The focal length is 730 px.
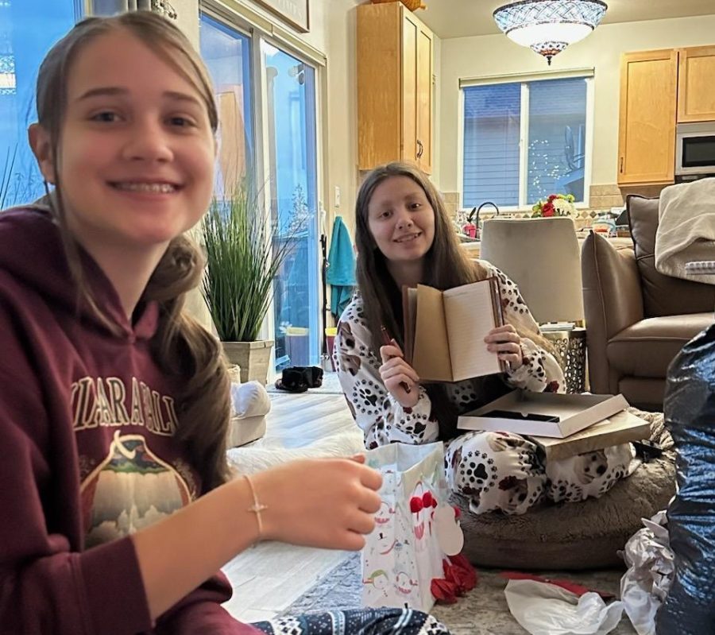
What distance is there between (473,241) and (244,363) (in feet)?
7.48

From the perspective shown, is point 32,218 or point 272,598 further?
point 272,598

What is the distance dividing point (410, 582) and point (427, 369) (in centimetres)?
44

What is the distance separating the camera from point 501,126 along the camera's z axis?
6316 mm

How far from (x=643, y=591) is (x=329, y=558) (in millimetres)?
699

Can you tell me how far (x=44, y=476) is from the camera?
0.57 metres

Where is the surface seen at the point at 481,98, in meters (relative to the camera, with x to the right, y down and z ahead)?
(1.07, -1.88, 6.32)

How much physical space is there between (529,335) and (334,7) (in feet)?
12.2

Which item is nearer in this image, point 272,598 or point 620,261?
point 272,598

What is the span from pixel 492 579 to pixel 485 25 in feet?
17.2

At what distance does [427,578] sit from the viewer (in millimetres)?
1407

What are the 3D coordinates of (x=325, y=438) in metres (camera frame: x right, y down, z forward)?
(-0.11, 0.42, 2.55)

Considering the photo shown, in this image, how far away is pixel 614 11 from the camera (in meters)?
5.50

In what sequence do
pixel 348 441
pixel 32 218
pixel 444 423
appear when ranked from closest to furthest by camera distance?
pixel 32 218, pixel 444 423, pixel 348 441

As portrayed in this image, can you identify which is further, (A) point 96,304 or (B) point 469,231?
(B) point 469,231

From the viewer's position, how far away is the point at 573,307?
94.4 inches

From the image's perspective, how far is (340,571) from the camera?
5.28 ft

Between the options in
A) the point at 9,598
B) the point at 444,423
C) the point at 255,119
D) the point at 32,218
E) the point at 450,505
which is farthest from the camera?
the point at 255,119

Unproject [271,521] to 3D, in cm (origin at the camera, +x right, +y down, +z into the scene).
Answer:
(-7, 16, 58)

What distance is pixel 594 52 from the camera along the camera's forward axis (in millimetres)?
5906

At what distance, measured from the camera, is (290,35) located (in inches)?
166

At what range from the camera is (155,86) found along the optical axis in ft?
2.14

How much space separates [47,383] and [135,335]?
0.51 feet
